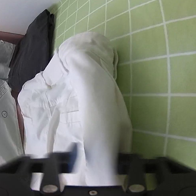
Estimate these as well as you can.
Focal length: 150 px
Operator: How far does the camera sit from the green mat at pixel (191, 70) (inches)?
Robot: 4.7in
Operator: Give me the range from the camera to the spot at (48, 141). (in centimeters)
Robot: 27.7cm
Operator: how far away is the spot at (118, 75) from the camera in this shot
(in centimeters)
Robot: 19.0cm
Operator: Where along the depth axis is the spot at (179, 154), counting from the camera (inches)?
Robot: 4.7in
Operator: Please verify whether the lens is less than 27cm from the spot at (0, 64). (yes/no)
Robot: no
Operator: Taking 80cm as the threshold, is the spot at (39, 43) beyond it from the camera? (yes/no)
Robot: no
